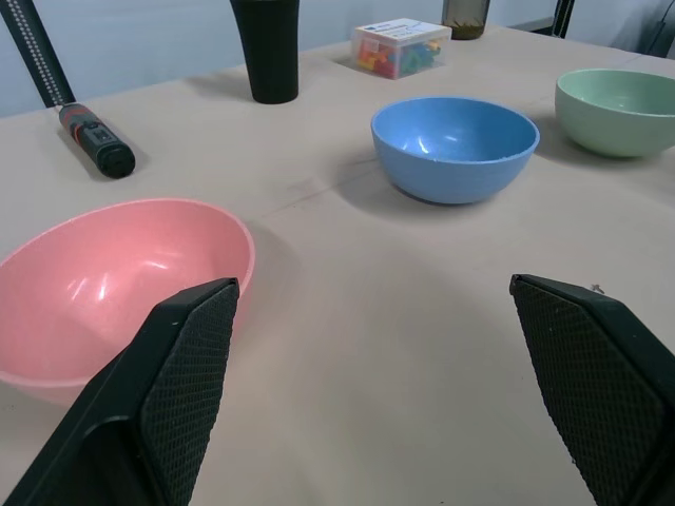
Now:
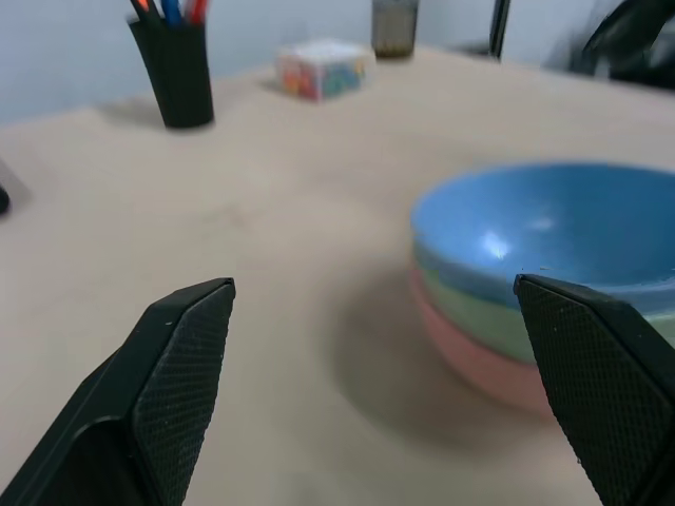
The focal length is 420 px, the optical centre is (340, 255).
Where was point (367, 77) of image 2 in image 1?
[441, 54]
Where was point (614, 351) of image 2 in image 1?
on the gripper
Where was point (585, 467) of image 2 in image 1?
on the gripper
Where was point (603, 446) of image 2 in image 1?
on the gripper
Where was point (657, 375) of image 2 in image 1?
on the gripper
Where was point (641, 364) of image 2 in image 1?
on the gripper
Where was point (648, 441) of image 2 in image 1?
on the gripper
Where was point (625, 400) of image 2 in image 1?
on the gripper
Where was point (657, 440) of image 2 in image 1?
on the gripper
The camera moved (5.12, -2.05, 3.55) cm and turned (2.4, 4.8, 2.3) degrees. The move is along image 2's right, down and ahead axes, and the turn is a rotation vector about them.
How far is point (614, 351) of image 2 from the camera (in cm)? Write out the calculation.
Same point in image 1: it moves with the camera, so can't triangulate
Estimated depth ~ 6.7 cm
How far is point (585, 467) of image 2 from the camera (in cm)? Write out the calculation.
Same point in image 1: it moves with the camera, so can't triangulate
Estimated depth ~ 7.4 cm
